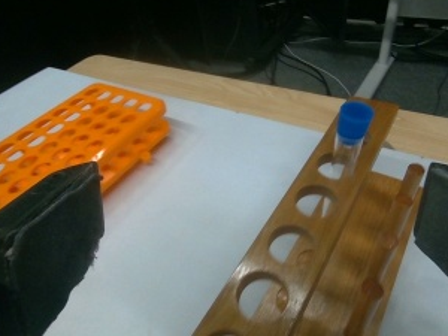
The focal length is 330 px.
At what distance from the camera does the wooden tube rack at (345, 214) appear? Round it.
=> 17 cm.
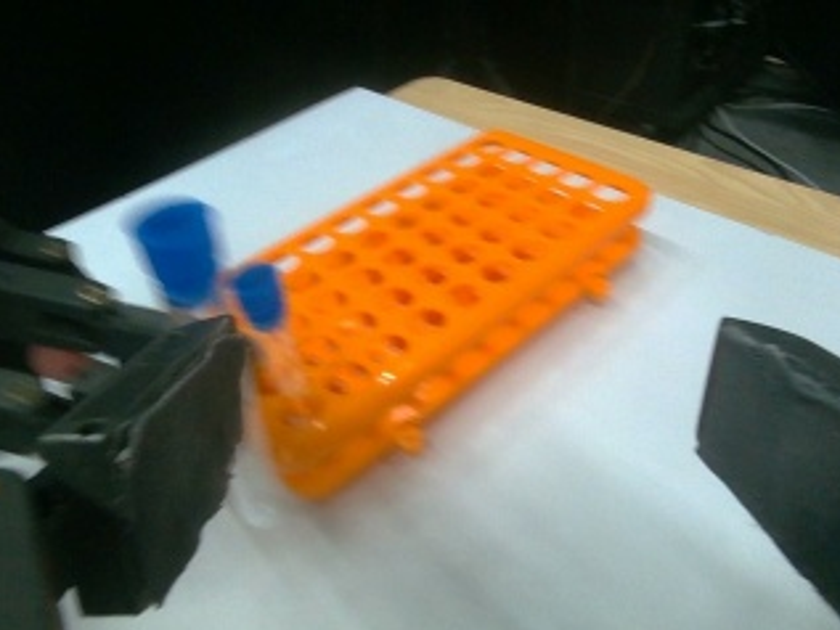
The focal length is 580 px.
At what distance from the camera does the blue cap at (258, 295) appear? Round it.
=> 18 cm.
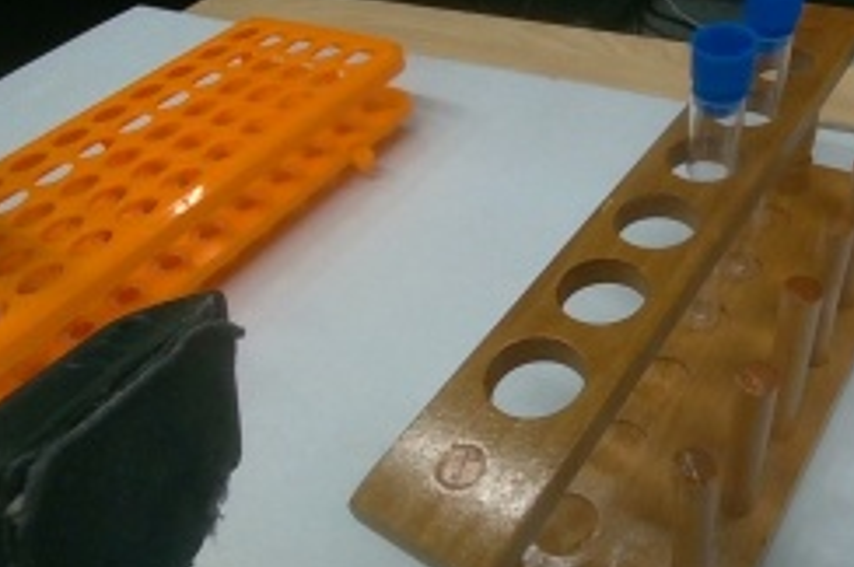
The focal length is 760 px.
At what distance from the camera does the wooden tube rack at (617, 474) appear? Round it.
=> 23 cm.
